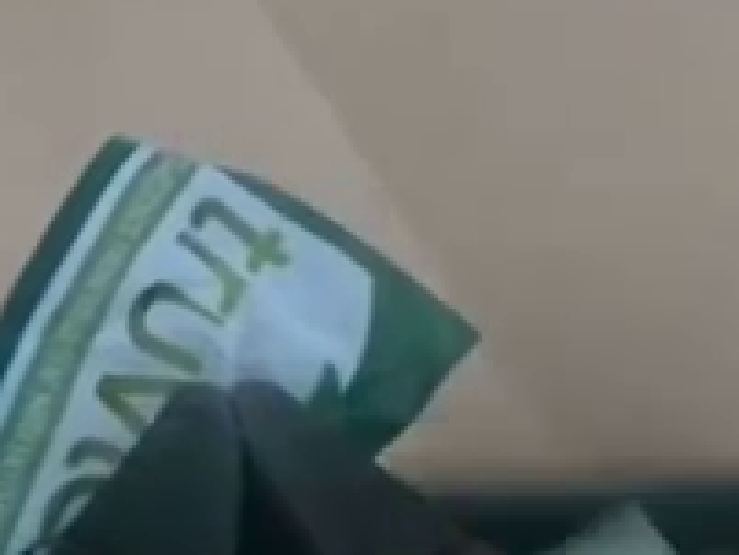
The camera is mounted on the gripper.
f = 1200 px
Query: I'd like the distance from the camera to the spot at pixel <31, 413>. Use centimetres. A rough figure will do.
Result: approx. 11 cm
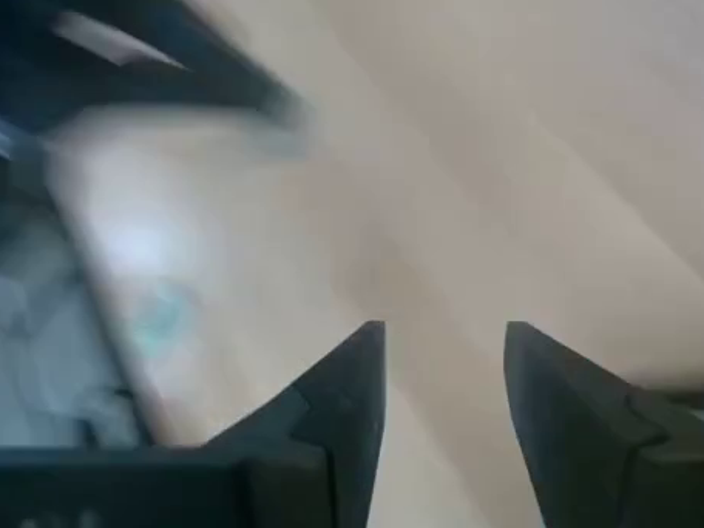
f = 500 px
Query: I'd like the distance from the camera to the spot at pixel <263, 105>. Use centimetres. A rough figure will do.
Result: approx. 19 cm
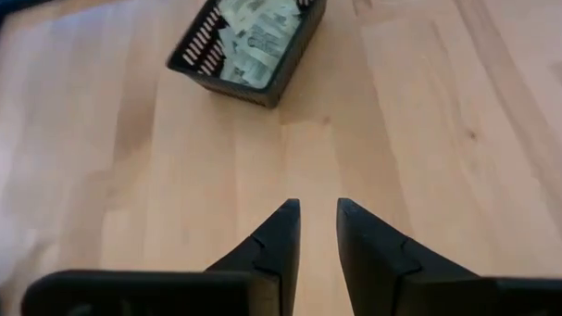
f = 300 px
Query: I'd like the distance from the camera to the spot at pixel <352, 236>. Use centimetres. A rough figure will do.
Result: approx. 8 cm
